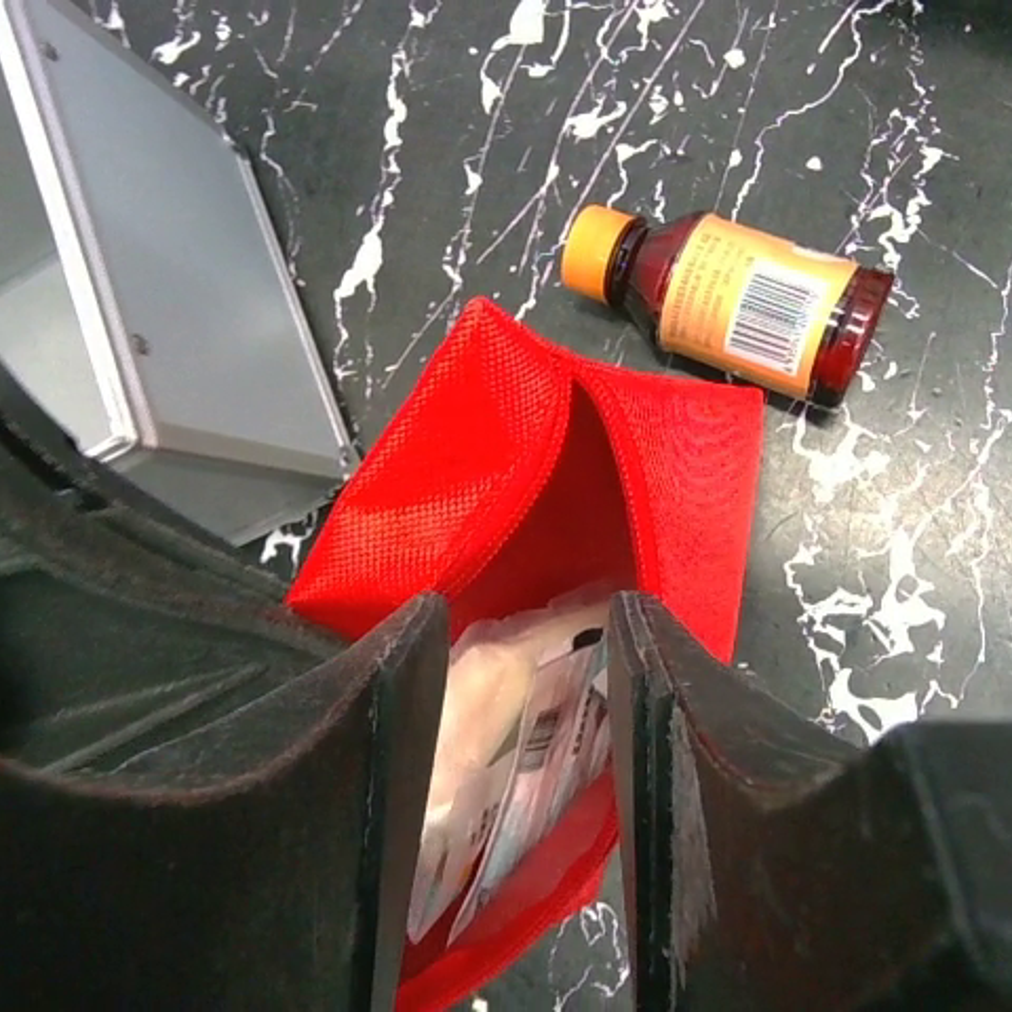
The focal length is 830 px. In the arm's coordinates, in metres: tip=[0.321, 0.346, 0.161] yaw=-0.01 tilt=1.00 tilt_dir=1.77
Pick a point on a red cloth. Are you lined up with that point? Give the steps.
Red cloth: at (538, 473)
Spot straight below the gripper: (611, 601)
Gap right in the picture: about 0.002 m
Gap up in the picture: about 0.024 m
Picture right, in the arm's axes = (cos(yaw), sin(yaw)) = (cos(-0.01), sin(-0.01)) = (1.000, -0.010)
Picture up, in the arm's axes = (-sin(yaw), cos(yaw)) = (0.010, 1.000)
Move = gap right * picture right + gap up * picture up = 0.002 * (1.000, -0.010) + 0.024 * (0.010, 1.000) = (0.002, 0.024) m
Target = tip + move = (0.321, 0.346) + (0.002, 0.024) = (0.323, 0.370) m
Length of the move = sqrt(0.002^2 + 0.024^2) = 0.024 m
Lined up (within 0.02 m)? 0.024 >= 0.02, so no
